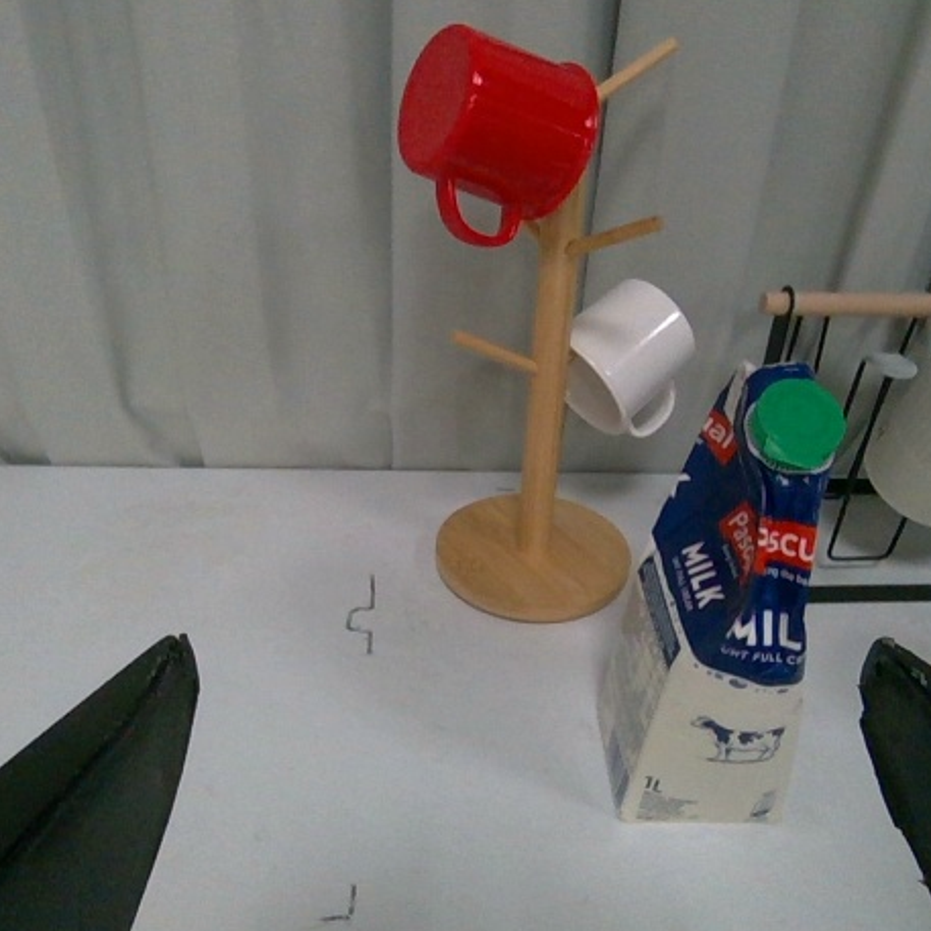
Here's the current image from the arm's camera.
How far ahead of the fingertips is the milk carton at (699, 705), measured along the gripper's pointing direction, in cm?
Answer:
15.0 cm
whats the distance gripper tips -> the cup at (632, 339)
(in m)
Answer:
0.383 m
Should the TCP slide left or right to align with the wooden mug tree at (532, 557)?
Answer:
right
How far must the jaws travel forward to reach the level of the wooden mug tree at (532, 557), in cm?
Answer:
34.4 cm
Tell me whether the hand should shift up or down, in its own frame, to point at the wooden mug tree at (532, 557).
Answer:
down
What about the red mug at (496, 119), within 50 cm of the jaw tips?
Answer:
yes
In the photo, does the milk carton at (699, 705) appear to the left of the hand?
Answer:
no
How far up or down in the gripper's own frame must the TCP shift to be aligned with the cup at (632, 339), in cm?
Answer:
down: 9.5 cm
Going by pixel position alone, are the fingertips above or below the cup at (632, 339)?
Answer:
below
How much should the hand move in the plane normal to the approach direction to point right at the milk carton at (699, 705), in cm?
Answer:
right: 9.2 cm, then down: 16.6 cm
